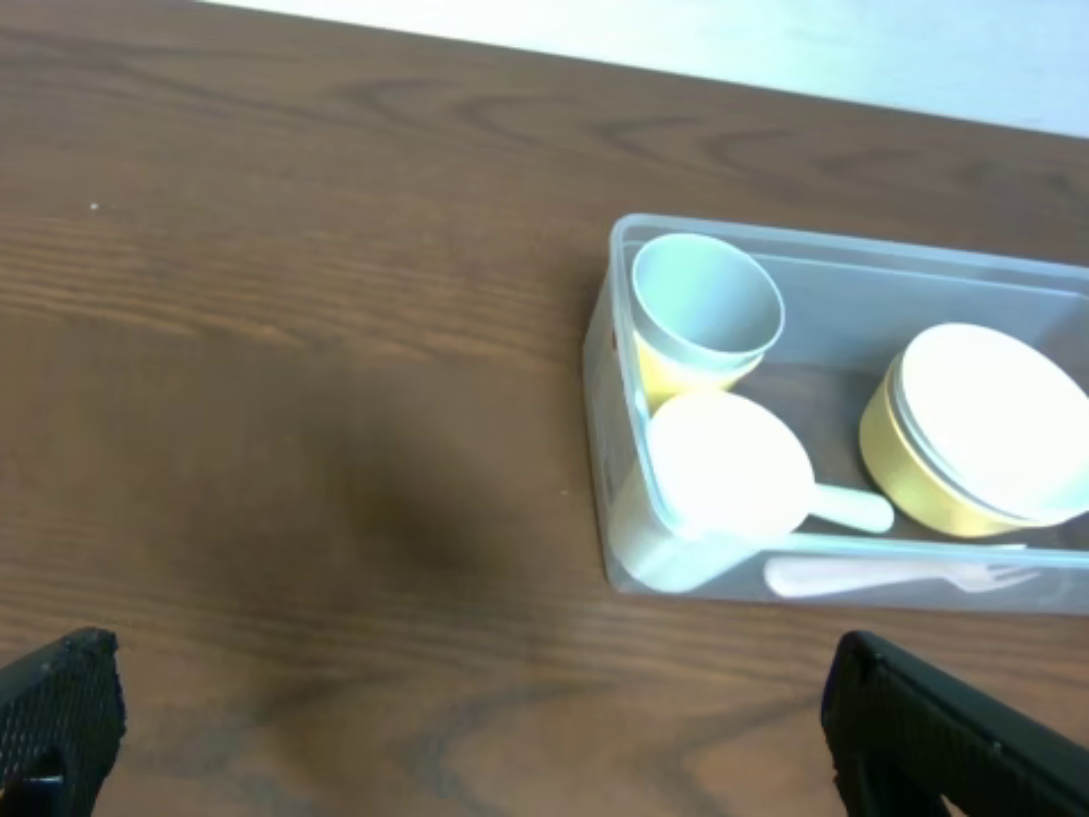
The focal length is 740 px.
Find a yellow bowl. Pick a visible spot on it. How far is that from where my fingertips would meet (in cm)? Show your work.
Where the fingertips would meet: pixel (455, 670), depth ≈ 9.5 cm
Yellow bowl: pixel (919, 491), depth ≈ 39.1 cm
Ahead = object depth - fingertip depth = 39.1 - 9.5 = 29.6 cm
Right of the fingertips ≈ 24.5 cm
Down from the fingertips ≈ 1.0 cm
Total distance = √(ahead² + right² + down²) = √(29.6² + 24.5² + 1.0²) = 38.4 cm
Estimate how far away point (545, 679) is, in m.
0.344
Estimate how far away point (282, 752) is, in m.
0.310
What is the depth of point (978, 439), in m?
0.379
